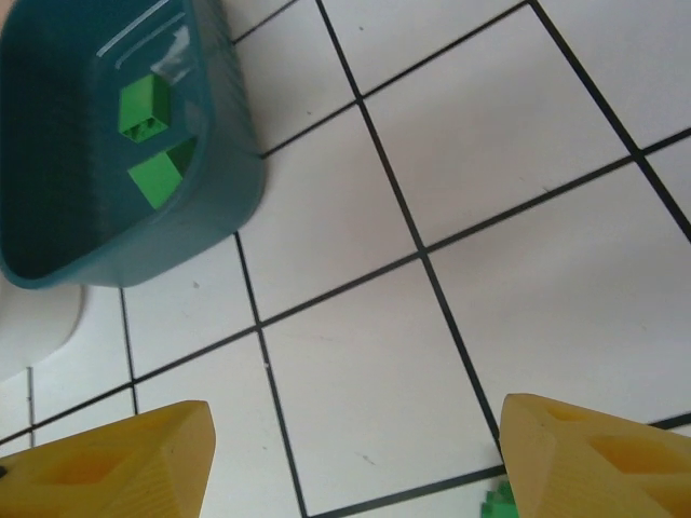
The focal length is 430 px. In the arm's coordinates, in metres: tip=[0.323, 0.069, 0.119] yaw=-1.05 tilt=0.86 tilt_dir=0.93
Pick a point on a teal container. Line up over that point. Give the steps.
Teal container: pixel (162, 227)
Where the gripper would land: (456, 407)
Offset right in the image ≈ -0.119 m
Offset up in the image ≈ 0.083 m
Image right, in the arm's axes = (cos(yaw), sin(yaw)) = (cos(-1.05), sin(-1.05)) = (0.498, -0.867)
Image up, in the arm's axes = (-sin(yaw), cos(yaw)) = (0.867, 0.498)
Move = offset right × image right + offset up × image up = -0.119 × (0.498, -0.867) + 0.083 × (0.867, 0.498) = (0.013, 0.145) m
Target = tip + move = (0.323, 0.069) + (0.013, 0.145) = (0.336, 0.214) m
Distance to move = √(0.013² + 0.145²) = 0.146 m
Already lined up (within 0.02 m)? 0.146 ≥ 0.02, so no
